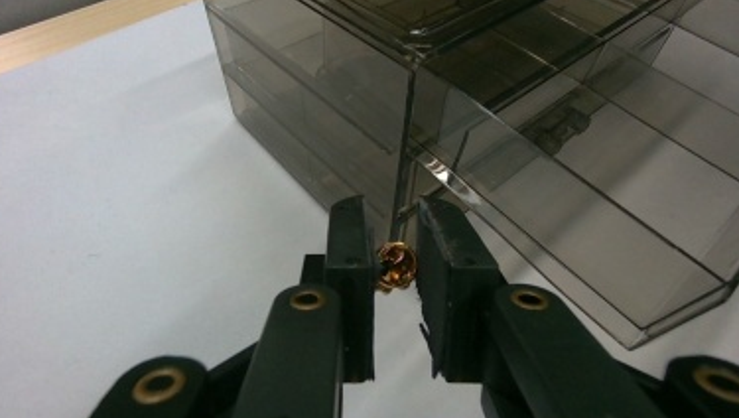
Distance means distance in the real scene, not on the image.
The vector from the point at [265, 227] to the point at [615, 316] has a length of 149 mm.
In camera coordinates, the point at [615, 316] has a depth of 106 mm.
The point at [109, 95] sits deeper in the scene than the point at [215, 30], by 59 mm.
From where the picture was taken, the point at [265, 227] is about 205 mm away.
